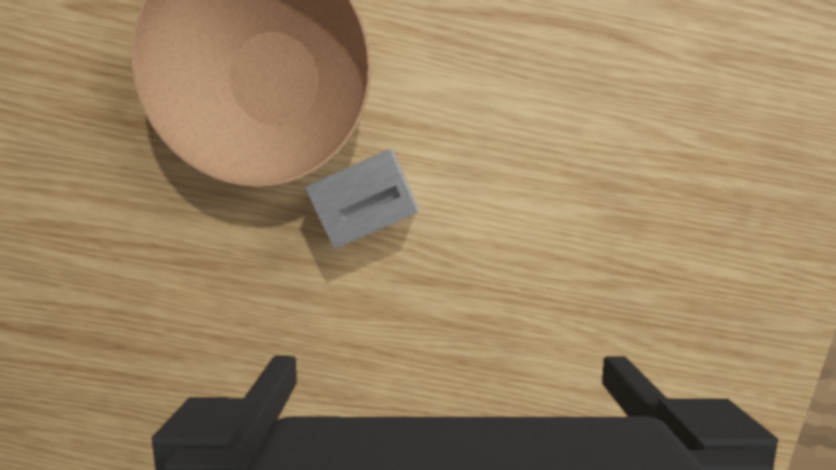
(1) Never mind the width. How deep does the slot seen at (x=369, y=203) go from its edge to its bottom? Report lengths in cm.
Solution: 1.2 centimeters
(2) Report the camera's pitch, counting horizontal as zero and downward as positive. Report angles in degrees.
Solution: 81 degrees
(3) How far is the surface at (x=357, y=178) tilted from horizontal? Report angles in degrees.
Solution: 0 degrees
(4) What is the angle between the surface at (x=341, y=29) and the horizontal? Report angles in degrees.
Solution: 44 degrees
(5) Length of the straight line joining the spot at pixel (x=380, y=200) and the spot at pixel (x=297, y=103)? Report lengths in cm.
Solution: 11.5 centimeters
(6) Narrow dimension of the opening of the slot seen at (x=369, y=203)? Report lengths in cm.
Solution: 1.0 centimeters
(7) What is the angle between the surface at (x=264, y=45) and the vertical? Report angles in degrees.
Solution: 90 degrees
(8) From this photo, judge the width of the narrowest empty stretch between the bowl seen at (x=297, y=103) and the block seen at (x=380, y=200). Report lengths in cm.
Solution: 0.8 centimeters
